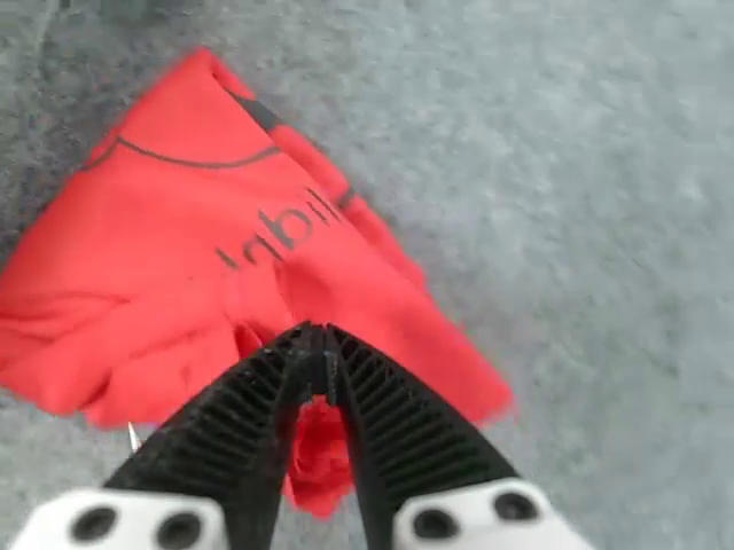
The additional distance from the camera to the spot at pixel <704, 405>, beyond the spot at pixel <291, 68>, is 0.06 m.
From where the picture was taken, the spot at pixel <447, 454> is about 0.09 m away.
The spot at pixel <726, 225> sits 0.25 m from the camera.
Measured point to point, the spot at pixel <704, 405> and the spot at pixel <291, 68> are 0.27 m apart.
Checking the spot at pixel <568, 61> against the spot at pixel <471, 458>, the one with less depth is the spot at pixel <471, 458>.
